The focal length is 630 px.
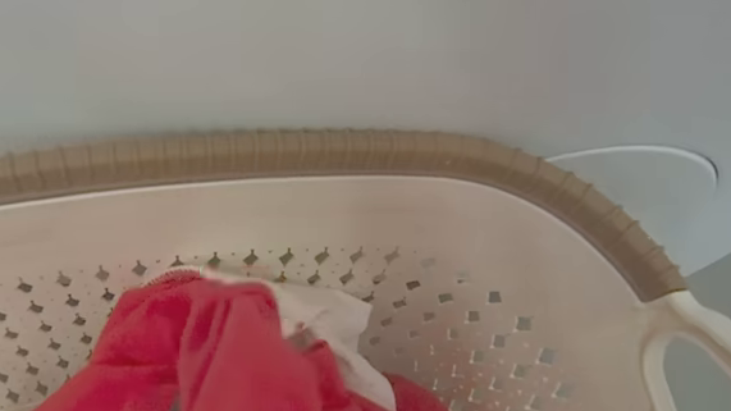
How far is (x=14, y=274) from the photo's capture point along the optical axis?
171 mm

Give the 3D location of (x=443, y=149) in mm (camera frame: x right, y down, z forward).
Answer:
(21, -15, 182)

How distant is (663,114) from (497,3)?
7.6 centimetres

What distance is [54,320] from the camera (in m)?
0.188

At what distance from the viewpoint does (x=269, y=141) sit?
16.8 cm

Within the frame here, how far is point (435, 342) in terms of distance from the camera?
227 mm

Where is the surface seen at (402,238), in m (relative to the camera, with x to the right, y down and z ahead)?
(0.011, 0.011, 0.199)

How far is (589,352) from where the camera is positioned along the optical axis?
19.1cm

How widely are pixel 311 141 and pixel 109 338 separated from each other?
8.3 centimetres

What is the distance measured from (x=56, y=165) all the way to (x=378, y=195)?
9.0 centimetres

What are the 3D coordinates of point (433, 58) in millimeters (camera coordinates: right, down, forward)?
(15, -34, 154)

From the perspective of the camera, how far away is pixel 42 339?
193 millimetres

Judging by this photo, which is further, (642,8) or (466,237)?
(466,237)

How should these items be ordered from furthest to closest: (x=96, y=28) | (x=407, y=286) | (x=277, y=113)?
1. (x=407, y=286)
2. (x=277, y=113)
3. (x=96, y=28)

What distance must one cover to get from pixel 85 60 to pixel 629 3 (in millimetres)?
118

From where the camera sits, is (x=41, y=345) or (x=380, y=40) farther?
(x=41, y=345)

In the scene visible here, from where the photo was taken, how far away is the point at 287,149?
170 millimetres

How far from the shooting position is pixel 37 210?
15.7cm

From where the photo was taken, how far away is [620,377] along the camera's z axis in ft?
0.604

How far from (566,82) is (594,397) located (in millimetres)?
90

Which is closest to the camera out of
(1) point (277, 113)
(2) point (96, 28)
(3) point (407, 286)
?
(2) point (96, 28)

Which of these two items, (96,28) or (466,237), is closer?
(96,28)

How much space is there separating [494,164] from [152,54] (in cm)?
9.8
